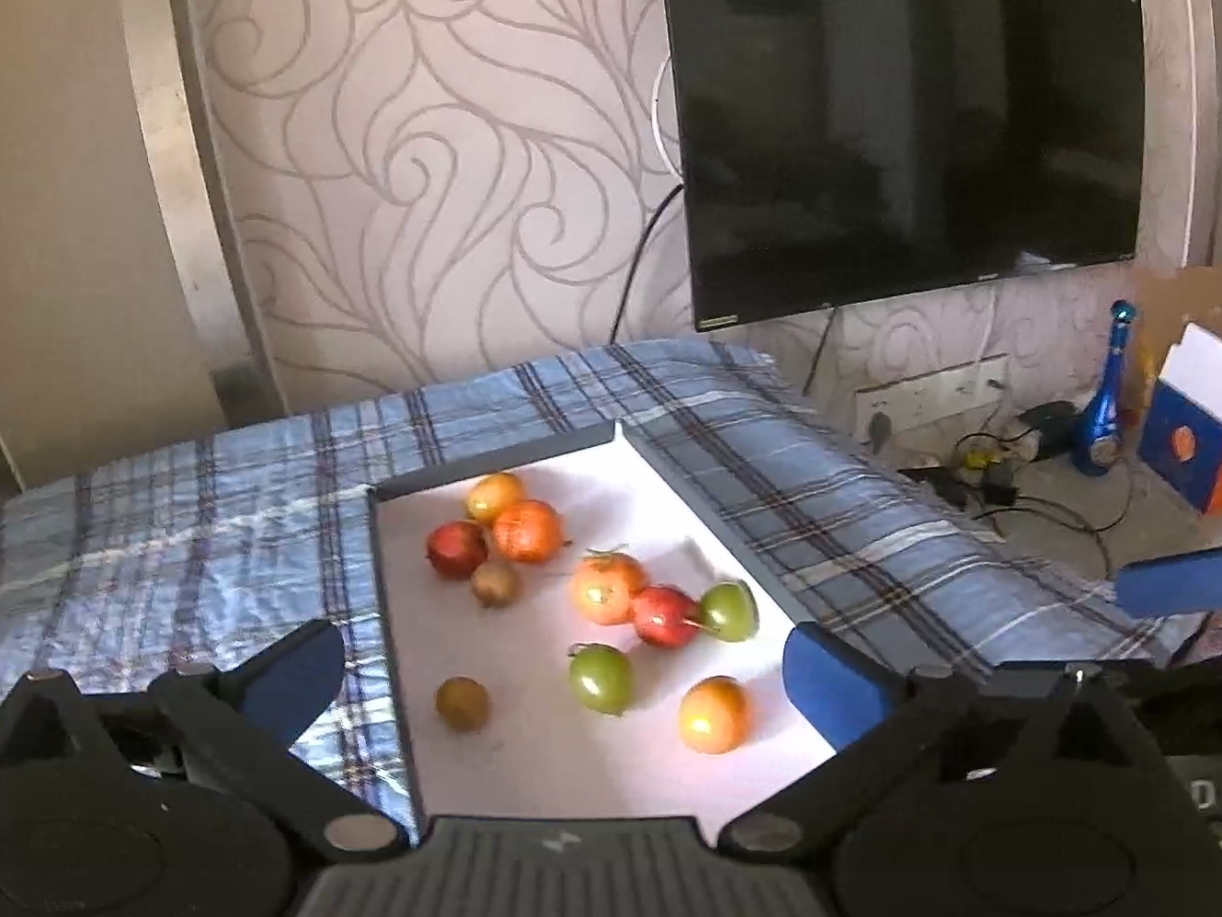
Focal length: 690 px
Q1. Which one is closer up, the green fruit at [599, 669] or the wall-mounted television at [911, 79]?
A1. The green fruit.

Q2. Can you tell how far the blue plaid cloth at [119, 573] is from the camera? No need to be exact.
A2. 43 cm.

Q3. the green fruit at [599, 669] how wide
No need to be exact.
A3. 3 cm.

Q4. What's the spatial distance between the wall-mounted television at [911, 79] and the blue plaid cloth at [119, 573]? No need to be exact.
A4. 93 cm.

